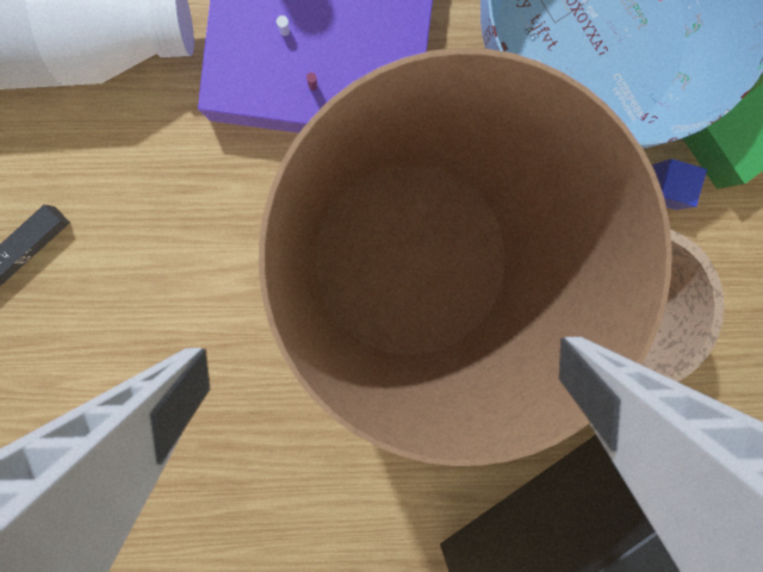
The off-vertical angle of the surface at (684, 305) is 2 degrees.
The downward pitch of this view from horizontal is 86 degrees.
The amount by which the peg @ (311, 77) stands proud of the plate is 0.5 in.
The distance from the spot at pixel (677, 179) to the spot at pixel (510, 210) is 3.4 in.
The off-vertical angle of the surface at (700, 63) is 32 degrees.
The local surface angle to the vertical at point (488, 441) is 0 degrees.
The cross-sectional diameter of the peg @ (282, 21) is 0.2 in.
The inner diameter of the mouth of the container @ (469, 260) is 4.2 in.
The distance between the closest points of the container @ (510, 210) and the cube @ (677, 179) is 2.9 in.
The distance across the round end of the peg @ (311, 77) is 0.2 in.
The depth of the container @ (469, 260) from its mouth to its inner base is 5.6 in.
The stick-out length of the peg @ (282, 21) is 0.4 in.
